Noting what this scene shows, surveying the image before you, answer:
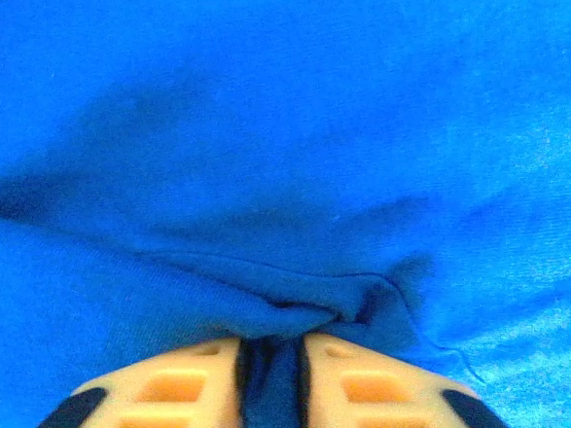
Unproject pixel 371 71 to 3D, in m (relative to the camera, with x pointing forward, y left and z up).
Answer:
(0.075, -0.017, 0.028)

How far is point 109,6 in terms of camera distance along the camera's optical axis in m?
0.070

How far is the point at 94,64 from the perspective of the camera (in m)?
0.074

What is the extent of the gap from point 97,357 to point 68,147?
0.048 metres

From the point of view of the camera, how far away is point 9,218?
85mm

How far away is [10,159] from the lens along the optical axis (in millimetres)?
79

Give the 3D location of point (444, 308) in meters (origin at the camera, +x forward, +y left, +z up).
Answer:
(0.085, -0.035, -0.021)

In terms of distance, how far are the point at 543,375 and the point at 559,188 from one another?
0.159 ft

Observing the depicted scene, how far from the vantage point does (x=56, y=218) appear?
8.5 centimetres

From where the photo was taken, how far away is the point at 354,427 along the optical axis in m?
0.057

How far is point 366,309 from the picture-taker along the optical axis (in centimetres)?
8.9

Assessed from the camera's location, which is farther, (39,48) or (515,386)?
(515,386)

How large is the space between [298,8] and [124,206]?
55mm

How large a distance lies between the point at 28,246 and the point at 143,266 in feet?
0.084

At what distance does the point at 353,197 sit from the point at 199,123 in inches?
1.37

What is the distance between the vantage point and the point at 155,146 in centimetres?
7.7

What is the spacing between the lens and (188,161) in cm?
7.8

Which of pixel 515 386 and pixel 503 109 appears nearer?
pixel 503 109

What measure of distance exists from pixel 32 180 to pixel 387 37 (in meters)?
0.080

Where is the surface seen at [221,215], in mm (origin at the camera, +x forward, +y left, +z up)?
(81, 14, 0)
